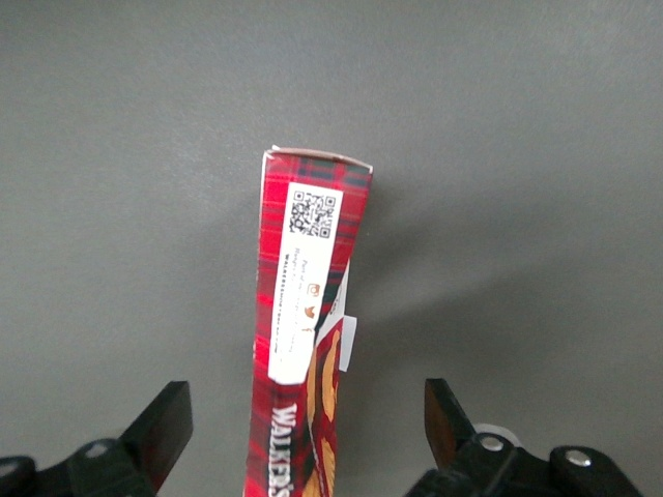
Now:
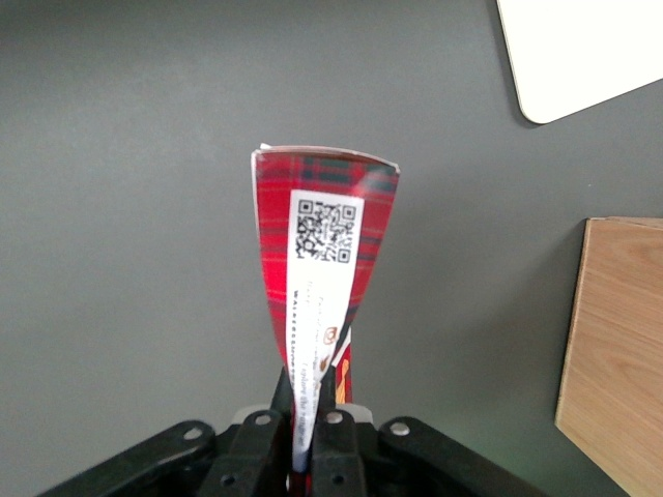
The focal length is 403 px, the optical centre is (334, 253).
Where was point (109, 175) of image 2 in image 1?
[5, 238]
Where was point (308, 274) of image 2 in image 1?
moved
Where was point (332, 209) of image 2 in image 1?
moved
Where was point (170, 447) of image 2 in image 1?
on the gripper
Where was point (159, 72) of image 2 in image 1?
[98, 33]
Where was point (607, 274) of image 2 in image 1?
out of view
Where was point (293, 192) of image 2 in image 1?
moved
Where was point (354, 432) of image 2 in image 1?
on the gripper
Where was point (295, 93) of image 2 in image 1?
[375, 68]
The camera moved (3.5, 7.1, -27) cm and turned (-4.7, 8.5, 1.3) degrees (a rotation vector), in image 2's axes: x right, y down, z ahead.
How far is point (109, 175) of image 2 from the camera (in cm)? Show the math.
Same point in image 1: (5, 238)
Lens distortion: small
Corrected for the turn = (5, 238) rotated by (4.7, -8.5, -1.3) degrees = (-113, 209)
Shift in x = -113 - 109 = -222 px
Pixels from centre = -113 - 334 = -447 px
Depth = (focal length * move right - pixels from centre * move ahead) / shift = (403 * 3.5 - (-447) * (-27)) / (-222) = (1410.5 - 12069) / (-222) = -10658.5 / (-222) = 48.0 cm
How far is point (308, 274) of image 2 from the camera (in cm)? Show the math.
Same point in image 1: it moved, so can't triangulate
Depth ~ 10.8 cm
